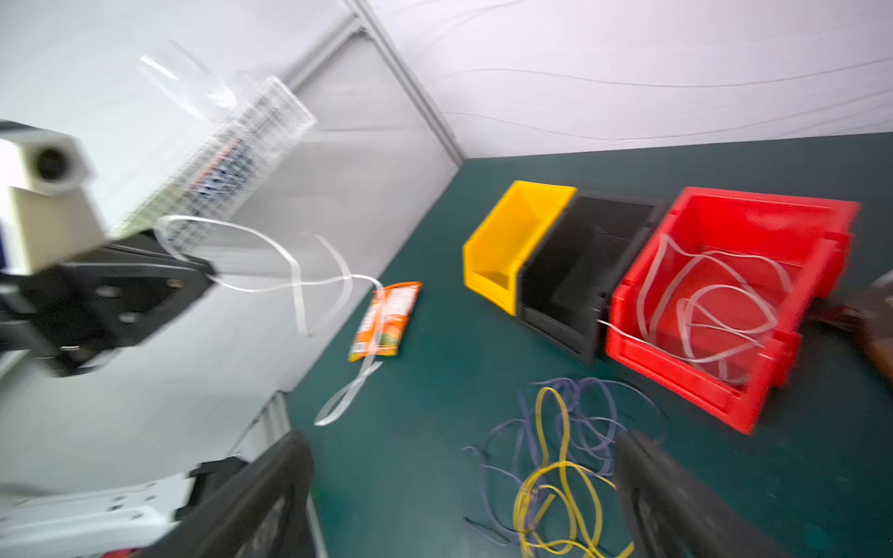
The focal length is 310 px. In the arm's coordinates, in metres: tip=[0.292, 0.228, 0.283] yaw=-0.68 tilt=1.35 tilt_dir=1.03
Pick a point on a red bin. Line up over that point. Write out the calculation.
Red bin: at (795, 231)
Spot straight below the gripper: below the image
Gap right in the image: about 0.228 m
Gap up in the image: about 0.203 m
Image right, in the arm's axes = (cos(yaw), sin(yaw)) = (cos(-0.68), sin(-0.68)) = (0.778, -0.629)
Image up, in the arm's axes = (-sin(yaw), cos(yaw)) = (0.629, 0.778)
Move = gap right * image right + gap up * image up = 0.228 * (0.778, -0.629) + 0.203 * (0.629, 0.778) = (0.305, 0.015) m
Target = tip + move = (0.292, 0.228) + (0.305, 0.015) = (0.597, 0.243) m
Distance to move = sqrt(0.305^2 + 0.015^2) = 0.305 m
Lined up already (within 0.02 m)? 0.305 >= 0.02, so no
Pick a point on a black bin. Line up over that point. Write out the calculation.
Black bin: at (578, 264)
Spot straight below the gripper: below the image
Gap right in the image: about 0.044 m
Gap up in the image: about 0.310 m
Image right, in the arm's axes = (cos(yaw), sin(yaw)) = (cos(-0.68), sin(-0.68)) = (0.778, -0.629)
Image up, in the arm's axes = (-sin(yaw), cos(yaw)) = (0.629, 0.778)
Move = gap right * image right + gap up * image up = 0.044 * (0.778, -0.629) + 0.310 * (0.629, 0.778) = (0.229, 0.214) m
Target = tip + move = (0.292, 0.228) + (0.229, 0.214) = (0.521, 0.442) m
Distance to move = sqrt(0.229^2 + 0.214^2) = 0.313 m
Lined up already (within 0.02 m)? 0.313 >= 0.02, so no
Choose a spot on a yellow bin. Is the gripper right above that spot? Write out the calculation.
Yellow bin: at (497, 250)
Spot straight below the gripper: below the image
Gap right in the image: about -0.062 m
Gap up in the image: about 0.371 m
Image right, in the arm's axes = (cos(yaw), sin(yaw)) = (cos(-0.68), sin(-0.68)) = (0.778, -0.629)
Image up, in the arm's axes = (-sin(yaw), cos(yaw)) = (0.629, 0.778)
Move = gap right * image right + gap up * image up = -0.062 * (0.778, -0.629) + 0.371 * (0.629, 0.778) = (0.185, 0.328) m
Target = tip + move = (0.292, 0.228) + (0.185, 0.328) = (0.477, 0.556) m
Distance to move = sqrt(0.185^2 + 0.328^2) = 0.377 m
Lined up (within 0.02 m)? 0.377 >= 0.02, so no
